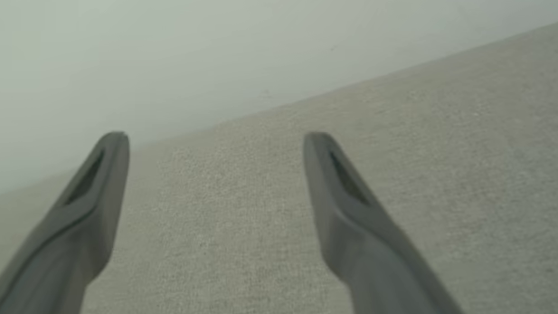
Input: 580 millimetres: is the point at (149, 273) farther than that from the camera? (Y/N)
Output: N
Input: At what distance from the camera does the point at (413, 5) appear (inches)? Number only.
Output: 23.1
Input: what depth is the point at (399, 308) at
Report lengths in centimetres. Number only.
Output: 7.3
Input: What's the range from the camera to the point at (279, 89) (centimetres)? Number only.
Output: 65.5
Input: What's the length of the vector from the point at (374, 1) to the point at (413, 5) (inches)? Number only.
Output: 2.0
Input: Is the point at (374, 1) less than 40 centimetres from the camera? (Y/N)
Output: N
